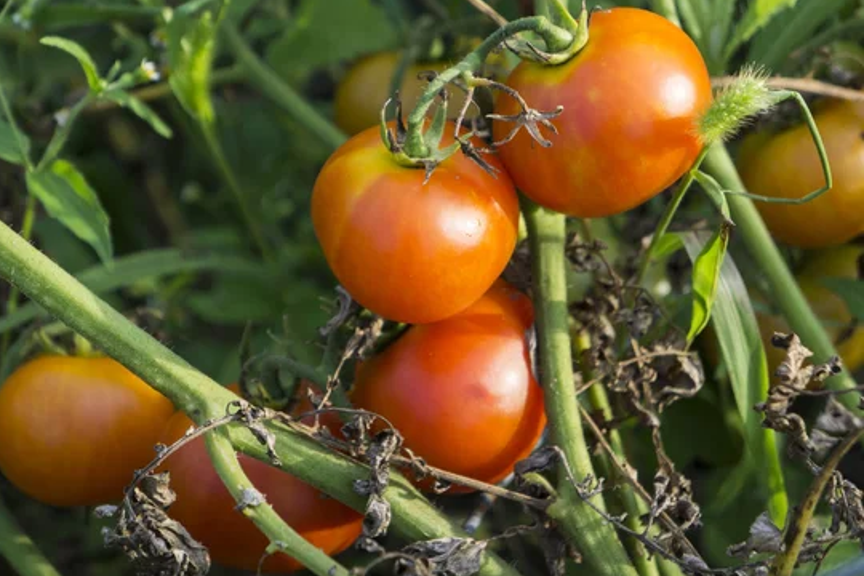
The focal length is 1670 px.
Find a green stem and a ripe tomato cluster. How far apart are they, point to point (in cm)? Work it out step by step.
Green stem: pixel (778, 272), depth: about 59.2 cm
Ripe tomato cluster: pixel (476, 229), depth: about 50.4 cm
Gap across the image: about 11.3 cm
Depth gap = 59.2 - 50.4 = 8.8 cm
Total distance = sqrt(gap across the image^2 + depth gap^2) = sqrt(11.3^2 + 8.8^2) = 14.3 cm
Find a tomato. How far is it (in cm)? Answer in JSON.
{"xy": [610, 117], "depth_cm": 49.8}
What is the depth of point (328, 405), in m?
0.530
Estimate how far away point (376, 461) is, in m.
0.513
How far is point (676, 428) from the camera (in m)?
0.639
